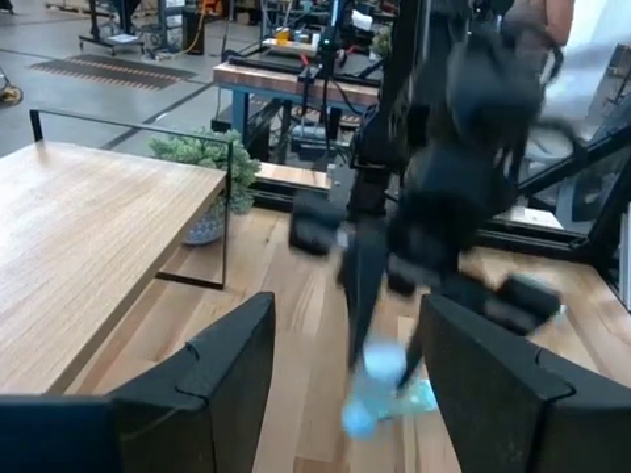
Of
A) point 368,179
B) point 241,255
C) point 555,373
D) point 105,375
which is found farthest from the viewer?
point 368,179

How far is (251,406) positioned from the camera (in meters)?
0.078

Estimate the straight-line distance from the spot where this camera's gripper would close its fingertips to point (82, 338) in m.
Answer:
0.175

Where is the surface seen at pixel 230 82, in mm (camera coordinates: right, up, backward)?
(-325, 592, -1634)

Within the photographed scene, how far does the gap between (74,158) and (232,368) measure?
412 mm

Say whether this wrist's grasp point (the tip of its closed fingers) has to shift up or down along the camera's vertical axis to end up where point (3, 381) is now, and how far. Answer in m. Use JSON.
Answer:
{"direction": "down", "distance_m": 0.046}

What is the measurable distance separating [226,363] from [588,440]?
0.051 metres

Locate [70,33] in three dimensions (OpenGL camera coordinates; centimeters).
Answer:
(-300.2, 248.7, -518.9)

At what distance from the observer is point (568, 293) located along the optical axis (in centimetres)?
58.0

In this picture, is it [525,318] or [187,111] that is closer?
[525,318]

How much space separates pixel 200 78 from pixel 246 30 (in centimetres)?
116.7

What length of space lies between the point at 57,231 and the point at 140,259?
69 millimetres

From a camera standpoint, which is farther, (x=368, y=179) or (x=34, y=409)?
(x=368, y=179)

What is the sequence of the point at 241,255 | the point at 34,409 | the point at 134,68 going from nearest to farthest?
the point at 34,409 < the point at 241,255 < the point at 134,68

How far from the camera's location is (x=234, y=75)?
63.72 inches

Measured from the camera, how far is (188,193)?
1.222ft

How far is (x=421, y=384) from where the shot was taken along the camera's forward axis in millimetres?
386

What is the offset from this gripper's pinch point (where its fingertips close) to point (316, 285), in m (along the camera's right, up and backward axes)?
(-0.010, -0.041, -0.416)

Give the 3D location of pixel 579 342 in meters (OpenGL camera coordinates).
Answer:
(0.310, -0.124, -0.494)

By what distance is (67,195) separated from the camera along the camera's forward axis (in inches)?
13.49

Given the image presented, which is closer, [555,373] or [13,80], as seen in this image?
[555,373]

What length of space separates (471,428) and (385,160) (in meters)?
0.562

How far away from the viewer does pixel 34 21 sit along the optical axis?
529.9 cm

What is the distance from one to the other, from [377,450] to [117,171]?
1.097 ft

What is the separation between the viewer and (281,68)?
1.747 m

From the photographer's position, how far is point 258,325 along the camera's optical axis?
3.27 inches

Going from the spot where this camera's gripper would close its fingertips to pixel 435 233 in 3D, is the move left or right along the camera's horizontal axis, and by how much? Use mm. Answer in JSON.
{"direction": "right", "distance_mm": 69}
